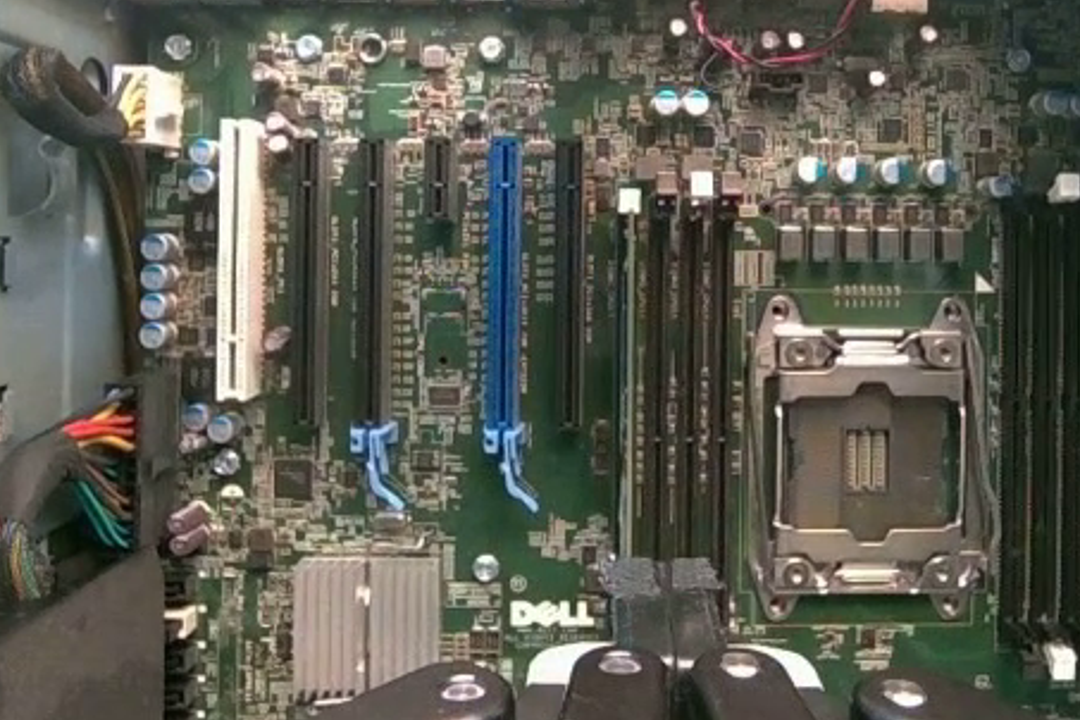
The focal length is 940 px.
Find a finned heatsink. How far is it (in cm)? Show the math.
Position in the image: (368, 621)
Edges: (292, 625), (439, 625)
Span in pixels = 439 - 292 = 147 px
True span ≈ 4.6 cm
Distance from the camera = focal length × true span / span in pixels = 940 × 4.6 / 147 = 29.4 cm
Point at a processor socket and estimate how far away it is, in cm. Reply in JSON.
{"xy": [869, 456], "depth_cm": 30.2}
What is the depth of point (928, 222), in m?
0.305
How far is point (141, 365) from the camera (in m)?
0.299
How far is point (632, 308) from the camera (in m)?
0.300
